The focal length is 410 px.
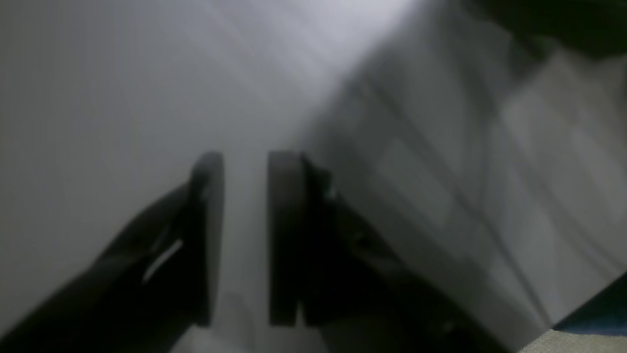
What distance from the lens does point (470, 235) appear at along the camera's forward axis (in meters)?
0.188

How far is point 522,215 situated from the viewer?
0.655ft

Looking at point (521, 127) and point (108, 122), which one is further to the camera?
point (521, 127)

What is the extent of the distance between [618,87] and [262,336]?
0.721 ft

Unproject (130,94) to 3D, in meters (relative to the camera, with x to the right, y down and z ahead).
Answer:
(-0.067, -0.030, 0.142)

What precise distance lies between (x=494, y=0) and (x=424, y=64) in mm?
55

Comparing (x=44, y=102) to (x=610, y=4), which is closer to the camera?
(x=44, y=102)

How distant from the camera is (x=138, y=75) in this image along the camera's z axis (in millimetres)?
144

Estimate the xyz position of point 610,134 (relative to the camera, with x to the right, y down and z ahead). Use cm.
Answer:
(14.7, -2.0, 22.6)

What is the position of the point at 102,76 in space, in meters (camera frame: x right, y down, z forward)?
(-0.076, -0.036, 0.139)

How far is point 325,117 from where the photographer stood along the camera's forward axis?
170 millimetres

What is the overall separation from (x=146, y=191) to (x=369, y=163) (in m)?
0.090

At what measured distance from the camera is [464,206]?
0.189 m

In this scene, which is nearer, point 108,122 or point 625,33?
point 108,122

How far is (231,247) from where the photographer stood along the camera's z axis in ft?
0.485

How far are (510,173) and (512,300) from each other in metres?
0.057

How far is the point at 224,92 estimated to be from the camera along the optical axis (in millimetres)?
155

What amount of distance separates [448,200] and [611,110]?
110 millimetres

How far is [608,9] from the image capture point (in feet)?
0.785

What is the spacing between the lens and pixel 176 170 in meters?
0.144
